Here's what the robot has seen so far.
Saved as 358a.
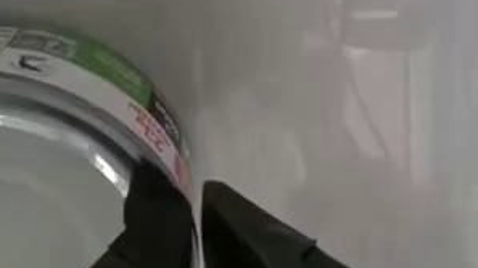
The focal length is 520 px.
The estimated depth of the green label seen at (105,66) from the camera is 0.105 m.
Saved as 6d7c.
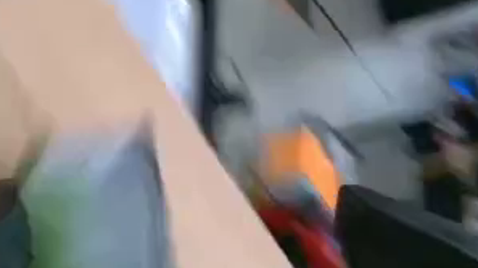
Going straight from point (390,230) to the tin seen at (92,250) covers 0.062 m.
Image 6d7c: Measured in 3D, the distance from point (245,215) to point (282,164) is 2.258 m.
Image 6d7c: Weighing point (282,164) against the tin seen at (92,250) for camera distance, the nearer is the tin seen at (92,250).
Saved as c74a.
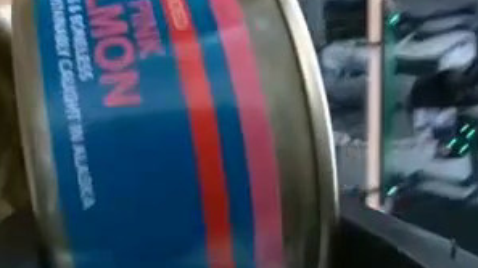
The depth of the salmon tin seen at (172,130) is 0.077 m.
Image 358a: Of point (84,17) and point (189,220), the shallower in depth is point (189,220).
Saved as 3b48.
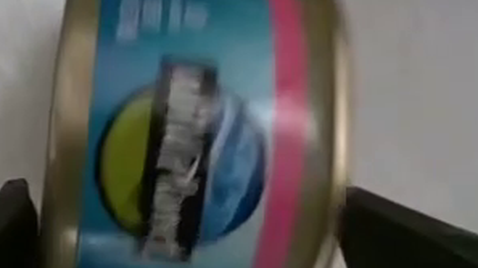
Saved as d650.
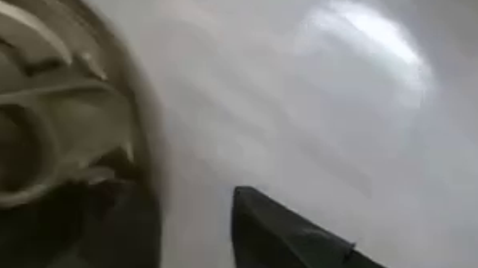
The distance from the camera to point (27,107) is 0.109 m.
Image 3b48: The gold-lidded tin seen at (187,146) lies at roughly 0.082 m from the camera.
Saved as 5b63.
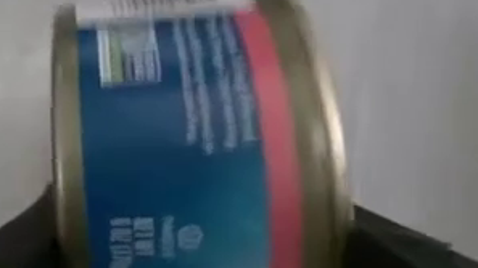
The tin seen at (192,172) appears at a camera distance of 0.078 m.
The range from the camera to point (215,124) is 0.080 m.
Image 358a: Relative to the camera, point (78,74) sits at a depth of 0.097 m.
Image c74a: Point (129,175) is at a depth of 0.076 m.
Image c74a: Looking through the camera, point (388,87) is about 2.869 m away.
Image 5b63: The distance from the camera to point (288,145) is 0.083 m.
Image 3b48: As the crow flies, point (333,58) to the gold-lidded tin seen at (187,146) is 0.030 m.
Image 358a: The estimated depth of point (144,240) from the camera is 0.077 m.
